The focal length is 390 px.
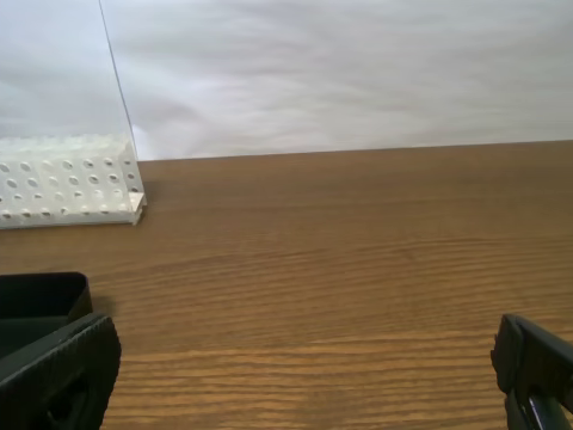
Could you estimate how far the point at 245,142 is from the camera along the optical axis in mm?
624

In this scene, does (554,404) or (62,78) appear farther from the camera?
(62,78)

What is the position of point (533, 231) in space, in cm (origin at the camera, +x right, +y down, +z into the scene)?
(28.1, 1.8, 42.9)

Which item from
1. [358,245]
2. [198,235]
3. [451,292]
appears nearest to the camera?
[451,292]

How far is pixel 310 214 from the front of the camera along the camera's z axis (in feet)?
1.57

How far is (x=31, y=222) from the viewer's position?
1.553 feet

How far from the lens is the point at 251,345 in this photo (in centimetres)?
31.2

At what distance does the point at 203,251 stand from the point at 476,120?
48.2 centimetres

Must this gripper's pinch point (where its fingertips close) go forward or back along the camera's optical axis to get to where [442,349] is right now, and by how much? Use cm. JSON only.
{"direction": "forward", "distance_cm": 20.0}

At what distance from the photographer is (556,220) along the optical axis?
1.455 ft

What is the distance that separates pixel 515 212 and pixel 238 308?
35.4cm

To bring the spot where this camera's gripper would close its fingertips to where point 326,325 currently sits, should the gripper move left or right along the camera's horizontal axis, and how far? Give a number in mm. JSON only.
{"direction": "right", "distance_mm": 29}

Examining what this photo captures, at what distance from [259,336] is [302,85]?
1.293 ft

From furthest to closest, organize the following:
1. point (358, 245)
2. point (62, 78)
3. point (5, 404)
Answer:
point (62, 78)
point (358, 245)
point (5, 404)

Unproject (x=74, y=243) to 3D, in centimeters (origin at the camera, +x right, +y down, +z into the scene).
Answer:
(-23.7, 3.2, 44.8)

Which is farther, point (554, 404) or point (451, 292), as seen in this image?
point (451, 292)

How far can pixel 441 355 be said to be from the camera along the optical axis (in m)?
0.29

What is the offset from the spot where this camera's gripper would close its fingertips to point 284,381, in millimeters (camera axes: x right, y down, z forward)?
(-6, 90, 184)

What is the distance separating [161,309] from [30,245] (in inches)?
8.11

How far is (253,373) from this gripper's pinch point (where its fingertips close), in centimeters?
21.2

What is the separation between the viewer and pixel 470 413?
253 millimetres

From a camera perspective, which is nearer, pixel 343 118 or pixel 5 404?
pixel 5 404

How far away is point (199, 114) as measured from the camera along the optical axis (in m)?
0.60

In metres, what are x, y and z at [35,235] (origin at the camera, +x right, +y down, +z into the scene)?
(-0.290, 0.024, 0.463)

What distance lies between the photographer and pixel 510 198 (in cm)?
49.0

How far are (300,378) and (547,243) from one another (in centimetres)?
31.3

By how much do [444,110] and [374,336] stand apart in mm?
434
